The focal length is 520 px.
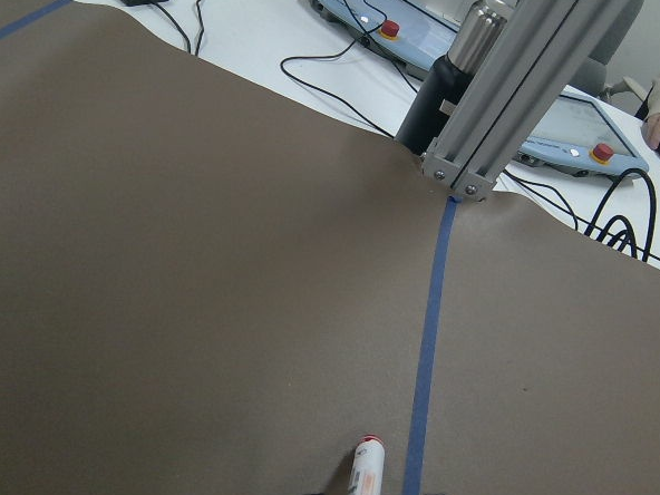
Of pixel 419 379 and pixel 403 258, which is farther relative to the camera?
pixel 403 258

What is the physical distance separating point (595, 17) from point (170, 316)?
356 millimetres

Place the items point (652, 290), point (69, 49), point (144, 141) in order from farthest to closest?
point (652, 290)
point (69, 49)
point (144, 141)

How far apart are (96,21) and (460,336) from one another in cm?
44.6

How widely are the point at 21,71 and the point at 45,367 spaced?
271 mm

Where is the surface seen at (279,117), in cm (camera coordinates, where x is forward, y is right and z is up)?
(49.7, -4.9, 12.5)

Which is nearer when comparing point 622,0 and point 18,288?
point 18,288

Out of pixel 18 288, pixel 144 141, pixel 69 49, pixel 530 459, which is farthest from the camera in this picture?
pixel 69 49

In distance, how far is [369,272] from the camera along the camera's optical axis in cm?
40.0

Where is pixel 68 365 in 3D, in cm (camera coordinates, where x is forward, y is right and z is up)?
(28.0, -14.0, -6.3)

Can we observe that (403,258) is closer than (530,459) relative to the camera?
No

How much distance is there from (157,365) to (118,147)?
18.9cm

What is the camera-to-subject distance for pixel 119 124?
418mm

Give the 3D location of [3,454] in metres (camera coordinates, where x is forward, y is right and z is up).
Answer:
(0.243, -0.153, -0.097)

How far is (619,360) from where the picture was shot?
42.7cm

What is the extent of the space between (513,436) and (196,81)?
0.404 m

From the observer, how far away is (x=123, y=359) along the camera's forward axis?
0.292m

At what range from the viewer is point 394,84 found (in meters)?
0.873

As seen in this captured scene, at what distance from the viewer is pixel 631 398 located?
0.402 metres

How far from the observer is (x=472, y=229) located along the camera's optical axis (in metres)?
0.480

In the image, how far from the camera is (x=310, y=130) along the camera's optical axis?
1.639 feet

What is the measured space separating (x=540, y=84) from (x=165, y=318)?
0.329m

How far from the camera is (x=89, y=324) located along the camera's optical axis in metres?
0.299
